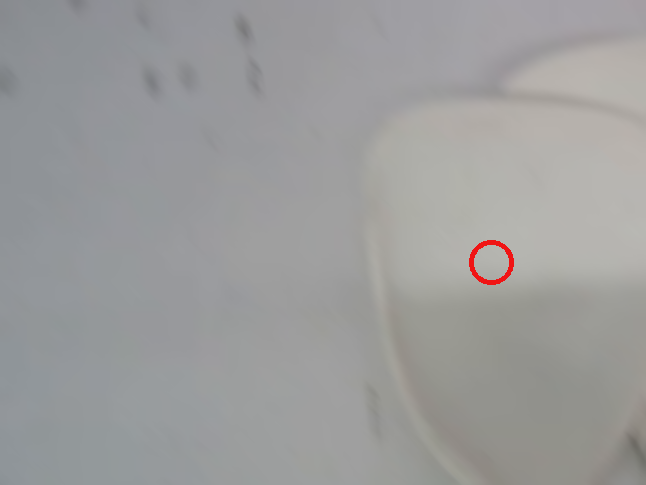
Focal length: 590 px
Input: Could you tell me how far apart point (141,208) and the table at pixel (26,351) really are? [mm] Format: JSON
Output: {"value_mm": 52}
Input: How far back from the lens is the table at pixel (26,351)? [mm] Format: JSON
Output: {"value_mm": 212}
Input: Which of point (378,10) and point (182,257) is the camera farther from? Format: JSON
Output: {"value": "point (378,10)"}
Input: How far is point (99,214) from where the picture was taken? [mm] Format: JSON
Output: {"value_mm": 230}
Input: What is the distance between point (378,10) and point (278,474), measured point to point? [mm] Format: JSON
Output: {"value_mm": 174}
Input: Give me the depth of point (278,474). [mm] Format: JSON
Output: {"value_mm": 189}
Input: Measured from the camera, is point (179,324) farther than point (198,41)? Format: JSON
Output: {"value": false}
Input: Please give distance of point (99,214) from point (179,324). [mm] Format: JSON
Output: {"value_mm": 43}
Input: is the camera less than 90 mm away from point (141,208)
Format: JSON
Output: {"value": false}
